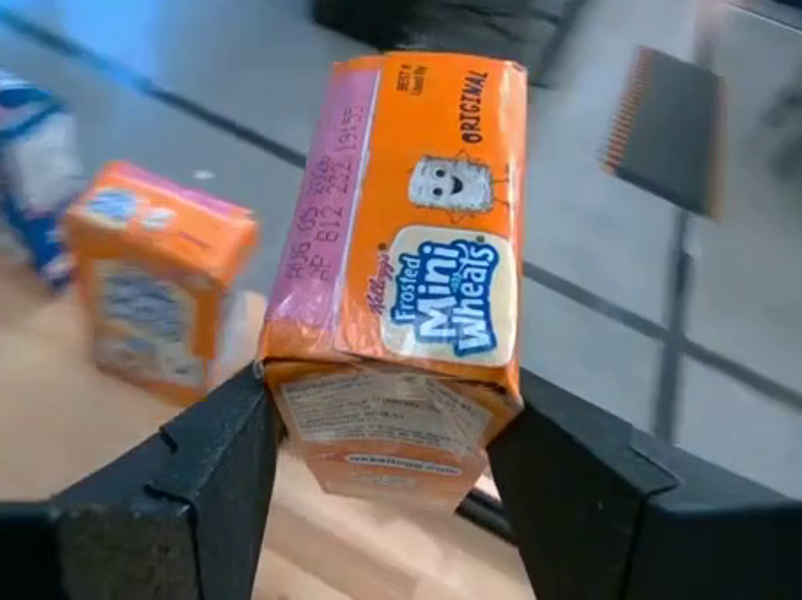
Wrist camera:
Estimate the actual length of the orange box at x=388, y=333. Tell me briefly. The actual length of the orange box at x=388, y=333 is close to 10.3 cm.
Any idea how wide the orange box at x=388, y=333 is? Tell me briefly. Edge to edge, the orange box at x=388, y=333 spans 3.9 cm.
